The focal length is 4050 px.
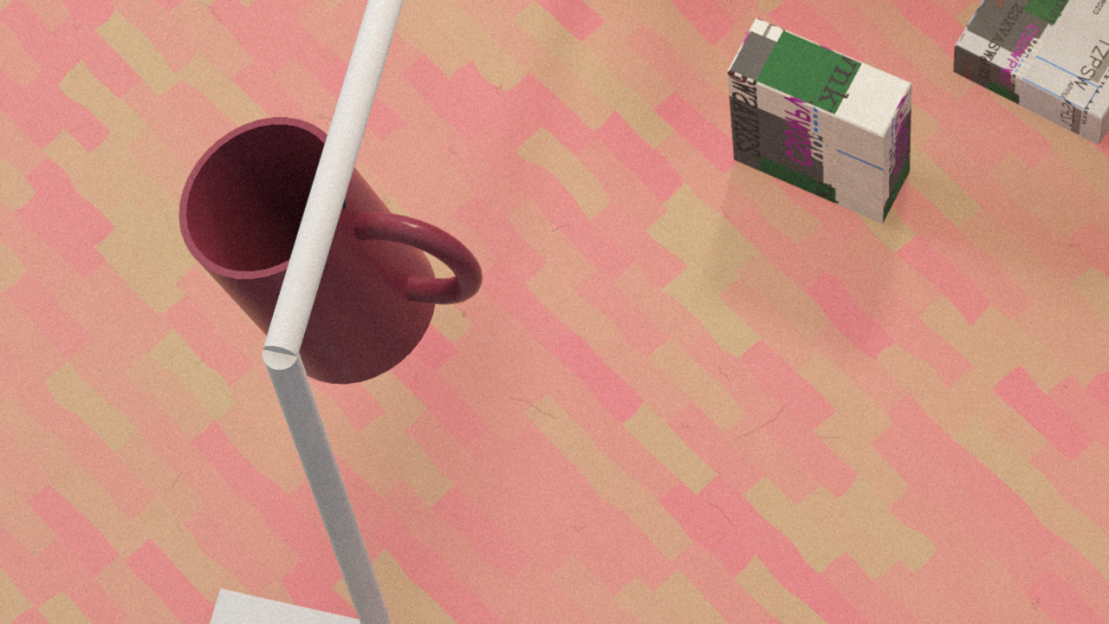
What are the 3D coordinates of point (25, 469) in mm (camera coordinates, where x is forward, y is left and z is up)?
(1781, 233, -69)

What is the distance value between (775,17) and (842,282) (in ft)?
0.442

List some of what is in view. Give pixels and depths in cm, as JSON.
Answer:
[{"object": "box", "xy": [820, 120], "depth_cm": 172.9}]

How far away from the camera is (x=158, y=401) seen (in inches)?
70.44

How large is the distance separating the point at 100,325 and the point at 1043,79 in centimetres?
43.3

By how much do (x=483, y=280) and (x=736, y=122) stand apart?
0.133 metres

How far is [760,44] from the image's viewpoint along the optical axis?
5.689 ft

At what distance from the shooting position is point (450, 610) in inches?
68.58

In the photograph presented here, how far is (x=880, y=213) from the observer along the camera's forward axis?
1.787 meters

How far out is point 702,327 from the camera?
5.854ft

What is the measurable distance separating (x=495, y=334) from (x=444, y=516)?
0.087m

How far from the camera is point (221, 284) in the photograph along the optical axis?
147.4cm

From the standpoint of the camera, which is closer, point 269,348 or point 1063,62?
point 269,348

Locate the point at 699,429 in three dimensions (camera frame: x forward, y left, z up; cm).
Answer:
(176.6, -6.3, -5.1)

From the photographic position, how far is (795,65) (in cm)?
172.9

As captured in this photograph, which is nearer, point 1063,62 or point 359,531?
point 359,531

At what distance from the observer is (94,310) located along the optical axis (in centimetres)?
180.9
